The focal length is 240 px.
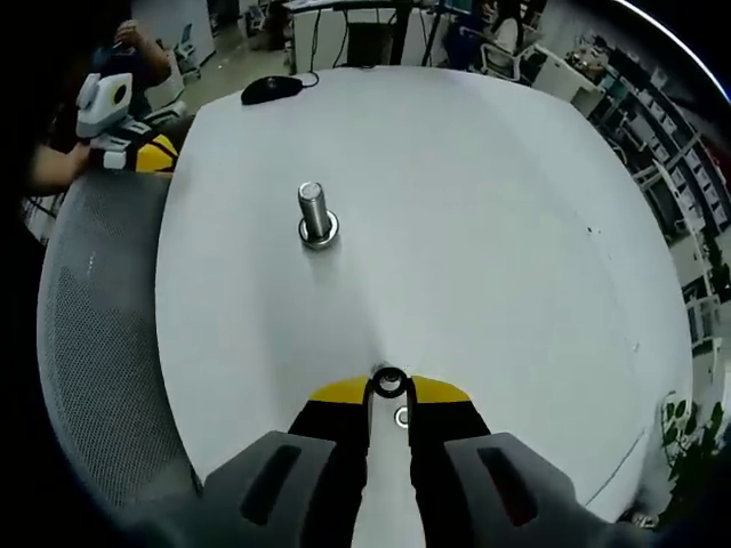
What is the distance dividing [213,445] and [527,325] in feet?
1.049

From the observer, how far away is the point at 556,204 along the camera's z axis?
26.7cm

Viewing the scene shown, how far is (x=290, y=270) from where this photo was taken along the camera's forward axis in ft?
0.657

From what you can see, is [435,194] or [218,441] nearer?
[218,441]

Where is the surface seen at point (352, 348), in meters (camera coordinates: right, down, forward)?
(-0.021, 0.059, 0.183)

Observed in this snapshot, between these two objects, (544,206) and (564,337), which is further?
(544,206)

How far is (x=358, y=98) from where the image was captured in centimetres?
30.6

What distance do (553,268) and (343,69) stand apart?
51.1cm

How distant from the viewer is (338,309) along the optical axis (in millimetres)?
192

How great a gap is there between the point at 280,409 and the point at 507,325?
212 millimetres

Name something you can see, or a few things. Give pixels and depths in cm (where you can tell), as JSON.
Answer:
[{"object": "small dark ring-shaped washer", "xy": [390, 381]}, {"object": "stud", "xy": [314, 212], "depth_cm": 16.4}]

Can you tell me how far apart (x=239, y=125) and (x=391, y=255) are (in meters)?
0.316

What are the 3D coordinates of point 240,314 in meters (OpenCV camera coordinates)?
(-0.119, 0.036, 0.182)

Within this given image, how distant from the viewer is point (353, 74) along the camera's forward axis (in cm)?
34.4

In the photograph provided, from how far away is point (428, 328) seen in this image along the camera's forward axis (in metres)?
0.194

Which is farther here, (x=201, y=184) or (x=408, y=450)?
(x=201, y=184)

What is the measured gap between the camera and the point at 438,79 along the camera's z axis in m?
0.367

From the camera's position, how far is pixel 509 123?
1.085 feet
